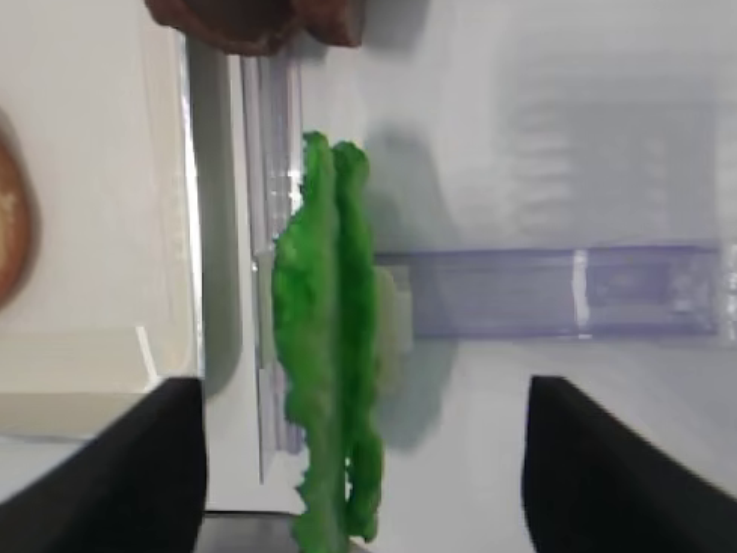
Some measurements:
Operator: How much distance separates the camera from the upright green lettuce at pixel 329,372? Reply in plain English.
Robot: I'd estimate 6.3 inches.
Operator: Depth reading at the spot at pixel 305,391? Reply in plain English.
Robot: 6.1 inches.
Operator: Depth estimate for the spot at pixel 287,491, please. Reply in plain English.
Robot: Roughly 11.5 inches from the viewpoint.
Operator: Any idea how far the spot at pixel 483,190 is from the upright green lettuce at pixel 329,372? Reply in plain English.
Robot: Somewhere around 5.1 inches.
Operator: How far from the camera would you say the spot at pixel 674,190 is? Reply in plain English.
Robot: Depth: 10.3 inches.
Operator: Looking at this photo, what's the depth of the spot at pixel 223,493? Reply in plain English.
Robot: Roughly 11.6 inches.
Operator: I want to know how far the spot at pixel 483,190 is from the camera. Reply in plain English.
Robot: Depth: 10.6 inches.
